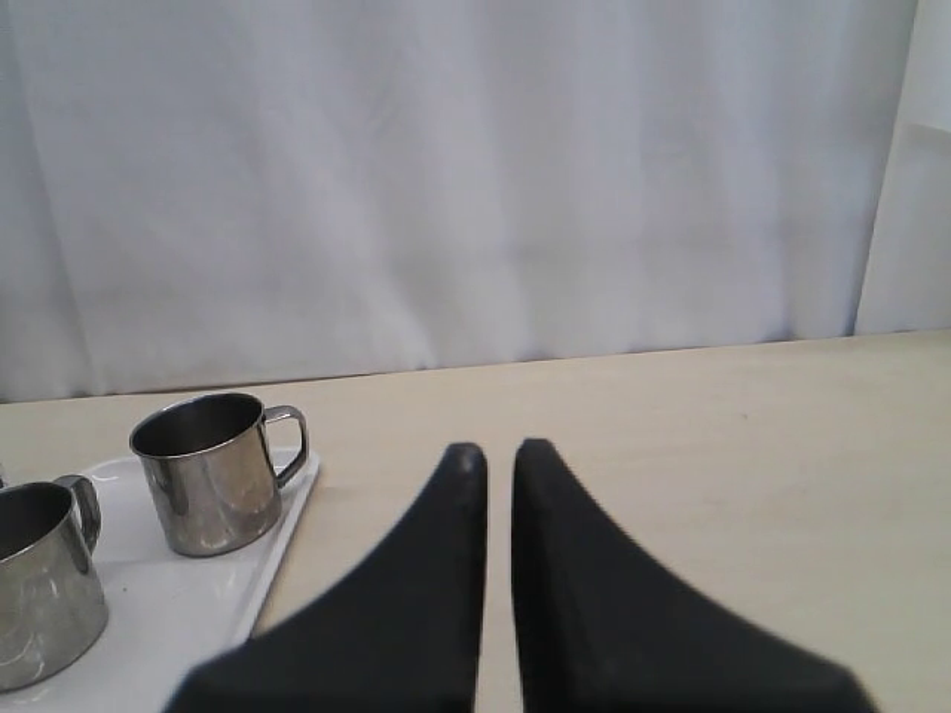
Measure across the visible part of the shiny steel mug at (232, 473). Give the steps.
Actual span ≈ 10.7 cm
Endpoints: (202, 395), (257, 536)
Apparent span = sqrt((257 - 202)^2 + (536 - 395)^2) = 151 px
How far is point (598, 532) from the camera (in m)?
0.09
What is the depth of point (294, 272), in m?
0.68
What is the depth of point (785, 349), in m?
0.69
